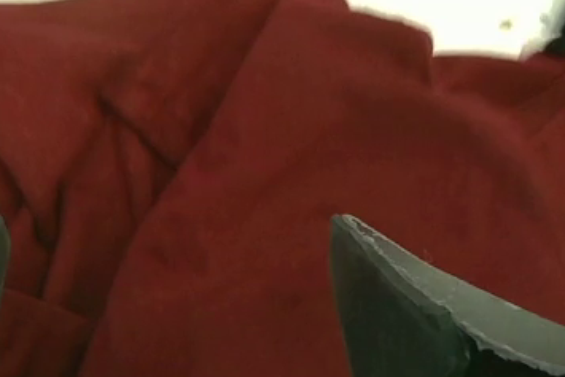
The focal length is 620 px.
**Question:** Tell the distance of the fingers tips to the maroon cloth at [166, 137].
**Answer:** My estimate: 3.8 inches.

